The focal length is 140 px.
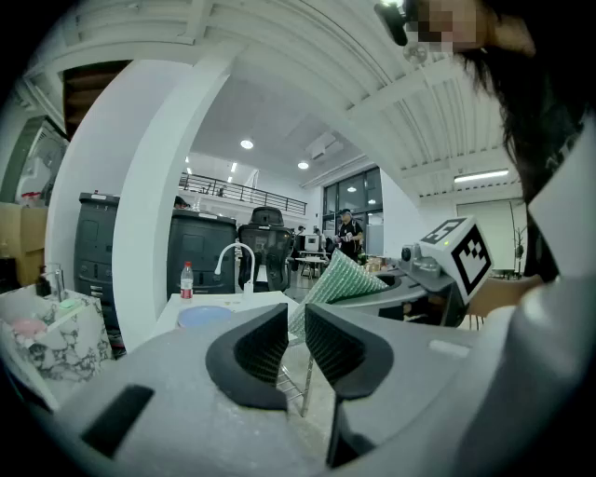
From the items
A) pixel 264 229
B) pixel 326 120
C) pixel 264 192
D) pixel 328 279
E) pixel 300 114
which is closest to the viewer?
pixel 328 279

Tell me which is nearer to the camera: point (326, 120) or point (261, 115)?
point (326, 120)

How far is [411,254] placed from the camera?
0.500 ft

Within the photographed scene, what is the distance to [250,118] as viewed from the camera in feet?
13.031

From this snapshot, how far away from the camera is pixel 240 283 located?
1327 millimetres

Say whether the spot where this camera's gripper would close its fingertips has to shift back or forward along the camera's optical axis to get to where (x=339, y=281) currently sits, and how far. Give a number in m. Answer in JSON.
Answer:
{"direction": "forward", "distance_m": 0.040}

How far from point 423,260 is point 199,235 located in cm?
117.7

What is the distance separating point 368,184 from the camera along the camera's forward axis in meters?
5.872

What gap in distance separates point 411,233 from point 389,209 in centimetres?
116.8

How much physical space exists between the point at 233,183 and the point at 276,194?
2355 mm

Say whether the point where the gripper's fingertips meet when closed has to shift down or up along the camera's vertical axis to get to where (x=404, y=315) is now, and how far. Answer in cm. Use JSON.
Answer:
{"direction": "down", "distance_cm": 3.0}

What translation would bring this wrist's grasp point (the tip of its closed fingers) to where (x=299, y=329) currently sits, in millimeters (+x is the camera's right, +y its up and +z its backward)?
(-7, -63, -45)

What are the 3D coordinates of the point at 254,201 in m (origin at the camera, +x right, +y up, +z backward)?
(-2.239, 1.725, -6.961)

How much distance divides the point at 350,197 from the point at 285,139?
161.44 inches

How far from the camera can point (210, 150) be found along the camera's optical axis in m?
5.231

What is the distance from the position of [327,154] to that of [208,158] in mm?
5537

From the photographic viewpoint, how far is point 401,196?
4.164m

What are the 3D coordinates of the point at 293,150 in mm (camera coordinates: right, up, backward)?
(-201, 3873, -5859)

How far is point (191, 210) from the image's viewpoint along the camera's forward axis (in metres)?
0.841

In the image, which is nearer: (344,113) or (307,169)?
(344,113)

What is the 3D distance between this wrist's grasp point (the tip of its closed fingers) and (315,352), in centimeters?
4.2

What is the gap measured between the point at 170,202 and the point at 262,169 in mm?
6976

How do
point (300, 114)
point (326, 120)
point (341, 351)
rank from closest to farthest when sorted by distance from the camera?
point (341, 351) < point (326, 120) < point (300, 114)

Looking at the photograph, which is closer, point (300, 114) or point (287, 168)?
point (300, 114)

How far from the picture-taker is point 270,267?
4.508 feet

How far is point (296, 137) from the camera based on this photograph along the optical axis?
504.5 cm

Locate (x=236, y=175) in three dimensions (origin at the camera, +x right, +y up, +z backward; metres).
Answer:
(-3.163, 3.037, -6.519)
